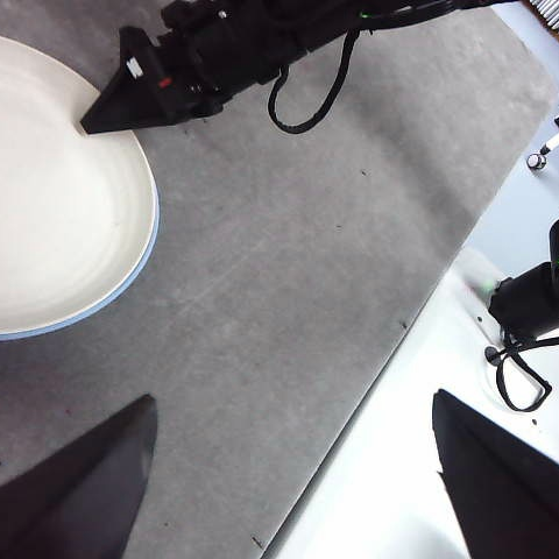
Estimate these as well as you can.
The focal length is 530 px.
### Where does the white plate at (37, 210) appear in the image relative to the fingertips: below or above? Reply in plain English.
In the image, the white plate at (37, 210) is above the fingertips.

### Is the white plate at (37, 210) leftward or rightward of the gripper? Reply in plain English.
For the white plate, it's left.

